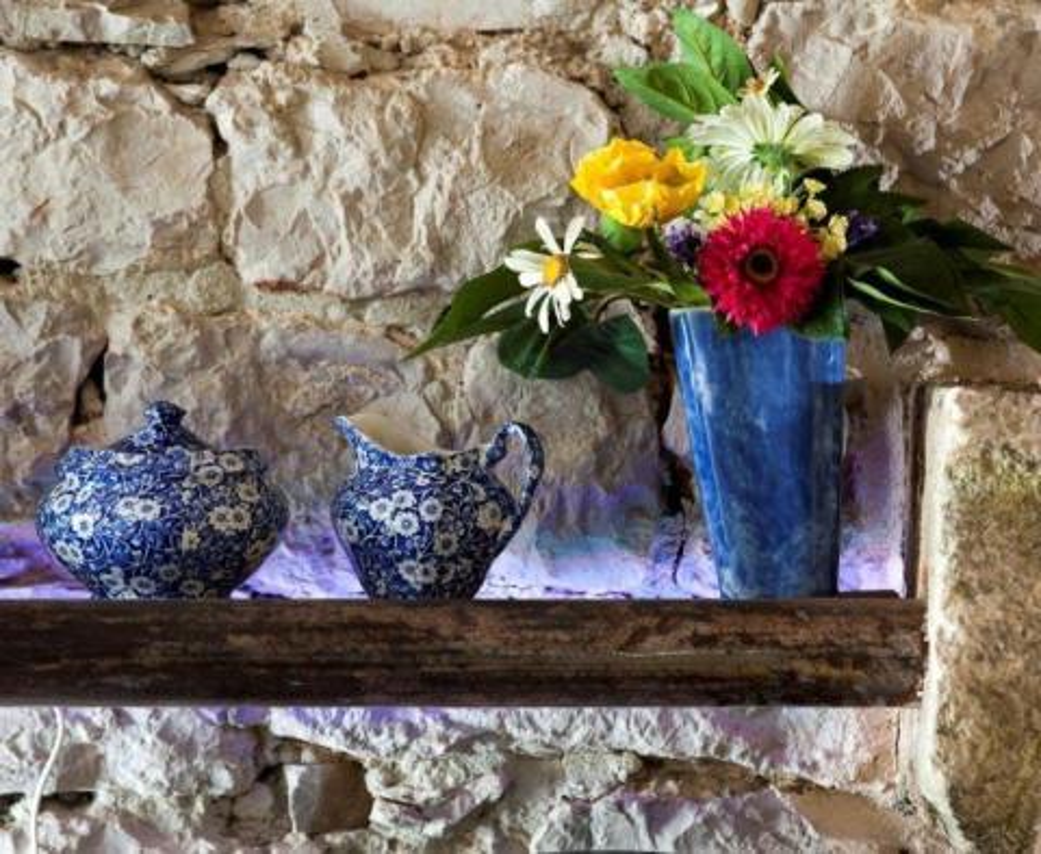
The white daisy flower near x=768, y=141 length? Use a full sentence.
The object referred to as the white daisy flower near x=768, y=141 is roughly 9 cm long.
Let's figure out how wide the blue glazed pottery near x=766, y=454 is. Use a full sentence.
The width of the blue glazed pottery near x=766, y=454 is 8 cm.
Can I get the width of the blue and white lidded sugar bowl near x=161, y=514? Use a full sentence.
Width-wise, the blue and white lidded sugar bowl near x=161, y=514 comes in at 13 cm.
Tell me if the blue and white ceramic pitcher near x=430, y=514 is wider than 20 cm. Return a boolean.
false
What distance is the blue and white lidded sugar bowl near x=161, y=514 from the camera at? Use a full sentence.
The camera sees the blue and white lidded sugar bowl near x=161, y=514 at a depth of 128 cm.
